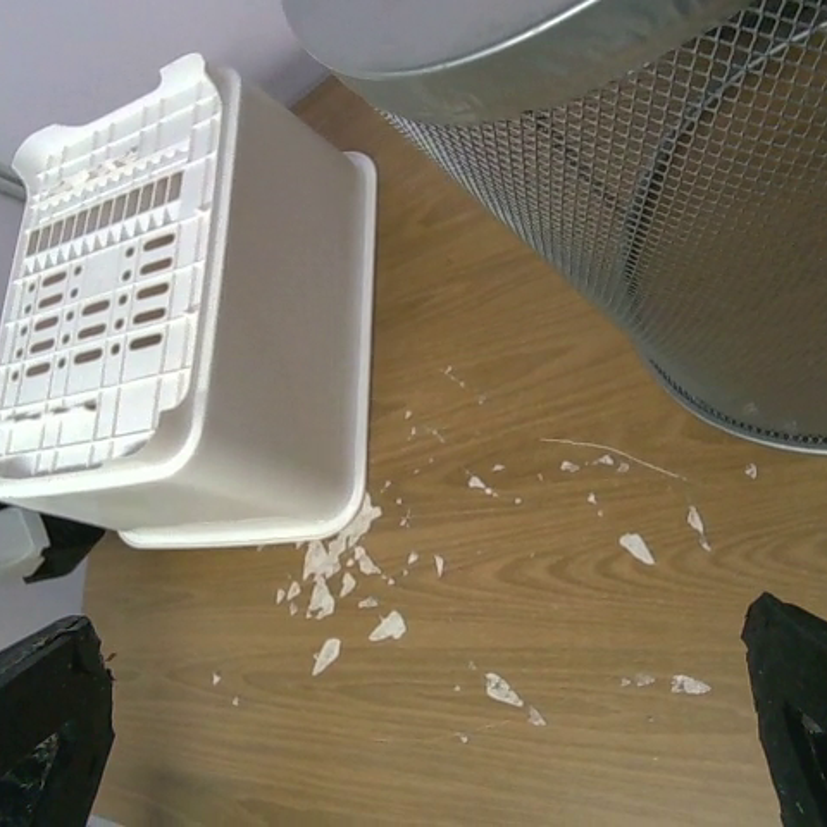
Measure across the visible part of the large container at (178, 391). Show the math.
Actual size ≈ 29.2 cm
Edge pixels: (14, 266), (369, 344)
Size in the image = √((369 - 14)² + (344 - 266)²) = 363 px
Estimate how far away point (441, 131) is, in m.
0.151
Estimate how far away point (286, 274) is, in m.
0.472
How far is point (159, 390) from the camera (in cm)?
41.8
